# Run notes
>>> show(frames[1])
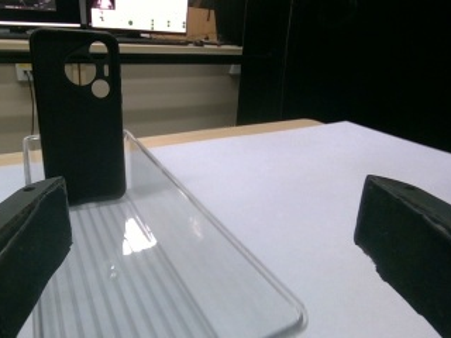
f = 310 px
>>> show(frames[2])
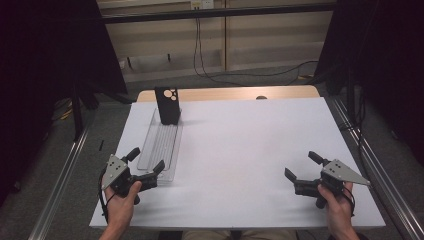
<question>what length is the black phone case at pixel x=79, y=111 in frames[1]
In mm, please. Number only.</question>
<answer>164</answer>
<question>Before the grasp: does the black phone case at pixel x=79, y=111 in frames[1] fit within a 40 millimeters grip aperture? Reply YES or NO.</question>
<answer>NO</answer>
